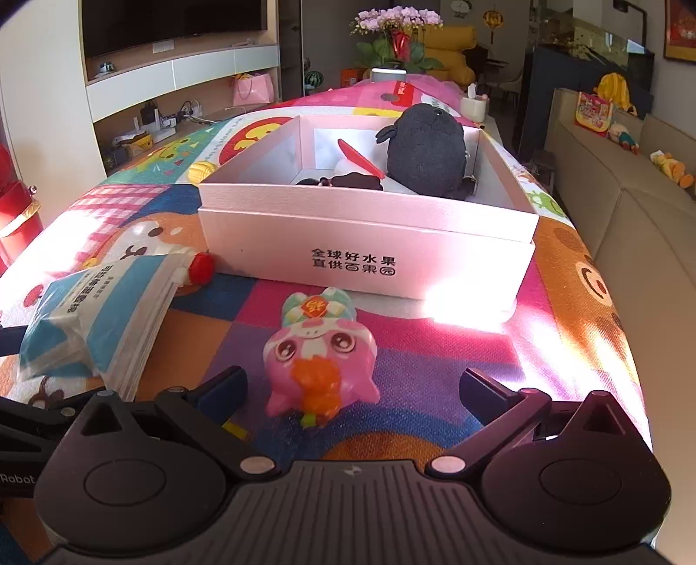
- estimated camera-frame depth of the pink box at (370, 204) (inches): 6.3
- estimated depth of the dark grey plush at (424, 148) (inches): 9.7
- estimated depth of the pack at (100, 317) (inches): 4.9
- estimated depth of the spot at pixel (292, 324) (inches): 5.4
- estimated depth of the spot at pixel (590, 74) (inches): 52.7
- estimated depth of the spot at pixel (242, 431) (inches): 5.2
